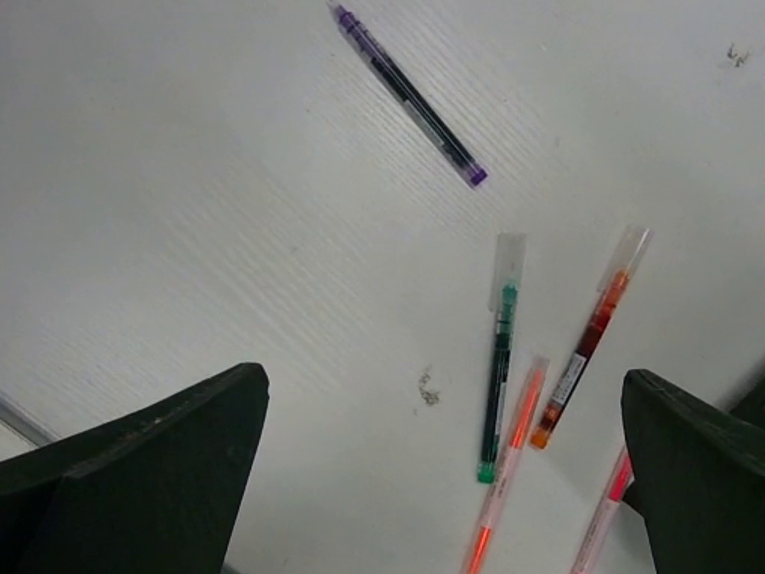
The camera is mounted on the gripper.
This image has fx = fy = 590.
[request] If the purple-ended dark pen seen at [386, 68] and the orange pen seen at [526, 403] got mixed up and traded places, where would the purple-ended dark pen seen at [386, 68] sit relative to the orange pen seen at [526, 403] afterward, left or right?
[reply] right
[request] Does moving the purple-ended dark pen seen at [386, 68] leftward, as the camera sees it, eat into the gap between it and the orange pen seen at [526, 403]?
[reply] no
